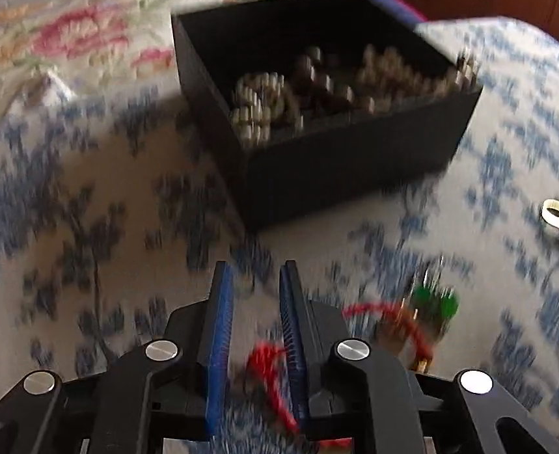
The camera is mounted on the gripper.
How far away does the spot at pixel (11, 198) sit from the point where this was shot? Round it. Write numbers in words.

Nineteen centimetres.

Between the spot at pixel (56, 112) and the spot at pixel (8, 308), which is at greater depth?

The spot at pixel (56, 112).

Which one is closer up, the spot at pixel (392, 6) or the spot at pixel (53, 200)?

The spot at pixel (53, 200).

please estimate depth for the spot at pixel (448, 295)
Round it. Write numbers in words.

Fifteen centimetres.

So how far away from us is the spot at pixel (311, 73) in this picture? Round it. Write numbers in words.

Twenty centimetres.

